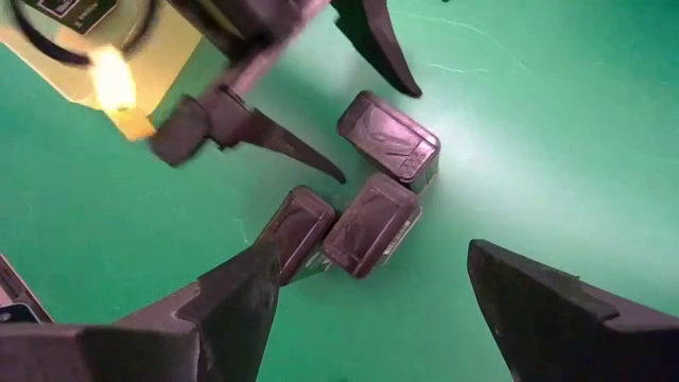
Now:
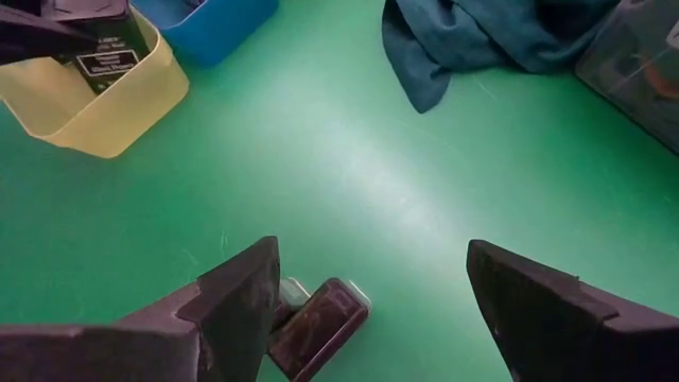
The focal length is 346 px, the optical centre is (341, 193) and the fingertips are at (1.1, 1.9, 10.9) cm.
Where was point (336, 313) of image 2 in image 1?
[385, 206]
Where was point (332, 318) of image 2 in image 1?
[382, 212]
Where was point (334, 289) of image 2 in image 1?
[379, 182]
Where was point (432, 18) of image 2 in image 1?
out of view
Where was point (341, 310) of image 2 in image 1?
[390, 201]
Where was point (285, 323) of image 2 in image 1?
[334, 224]
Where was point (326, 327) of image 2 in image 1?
[376, 222]
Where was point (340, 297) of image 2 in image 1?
[387, 189]
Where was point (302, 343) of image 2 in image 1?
[355, 239]
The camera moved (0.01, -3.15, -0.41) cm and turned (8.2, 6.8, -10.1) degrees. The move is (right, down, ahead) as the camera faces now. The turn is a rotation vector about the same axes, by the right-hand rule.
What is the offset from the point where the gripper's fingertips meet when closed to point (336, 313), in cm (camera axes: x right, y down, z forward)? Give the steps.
In image 1: (385, 206)
Lens distortion: small
Without the rotation = (385, 206) rotated by (-8.2, -6.8, 10.1) degrees = (337, 260)
Parallax in y = 260 − 313 = -53 px
Pixels from centre = 260 − 193 = 67 px
Depth = (focal length × move down − pixels from centre × move ahead) / parallax = (346 × (-3.15) − 67 × (-0.41)) / (-53) = (-1089.9 − (-27.47)) / (-53) = -1062.43 / (-53) = 20.0 cm
Right of the camera = (x − centre x) × depth / focal length = (336 − 341) × 20.0 / 346 = -0.3 cm
Down from the camera = (y − centre y) × depth / focal length = (313 − 193) × 20.0 / 346 = 6.9 cm
From the fingertips = (right, down, depth) − fingertips = (-0.3, 6.9, 20.0) − (1.1, 1.9, 10.9) = (-1.4, 5.0, 9.1) cm
If I closed now, would that point be between the fingertips? no
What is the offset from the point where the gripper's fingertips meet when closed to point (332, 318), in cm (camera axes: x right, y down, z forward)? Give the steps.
In image 1: (382, 212)
Lens distortion: small
Without the rotation = (382, 212) rotated by (-8.2, -6.8, 10.1) degrees = (333, 265)
Parallax in y = 265 − 318 = -53 px
Pixels from centre = 265 − 193 = 72 px
Depth = (focal length × move down − pixels from centre × move ahead) / parallax = (346 × (-3.15) − 72 × (-0.41)) / (-53) = (-1089.9 − (-29.52)) / (-53) = -1060.38 / (-53) = 20.0 cm
Right of the camera = (x − centre x) × depth / focal length = (332 − 341) × 20.0 / 346 = -0.5 cm
Down from the camera = (y − centre y) × depth / focal length = (318 − 193) × 20.0 / 346 = 7.2 cm
From the fingertips = (right, down, depth) − fingertips = (-0.5, 7.2, 20.0) − (1.1, 1.9, 10.9) = (-1.6, 5.3, 9.1) cm
If I closed now, would that point be between the fingertips? no
